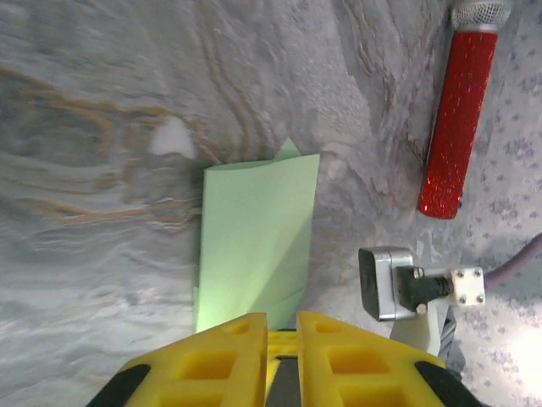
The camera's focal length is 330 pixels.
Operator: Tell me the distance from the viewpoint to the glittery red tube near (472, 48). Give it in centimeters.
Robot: The camera is 31.1 cm from the glittery red tube near (472, 48).
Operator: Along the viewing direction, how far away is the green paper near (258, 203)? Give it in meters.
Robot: About 0.186 m from the camera.
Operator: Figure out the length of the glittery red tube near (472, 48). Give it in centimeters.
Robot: around 18.1 cm
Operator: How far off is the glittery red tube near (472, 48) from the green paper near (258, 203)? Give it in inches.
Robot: ~10.8 in
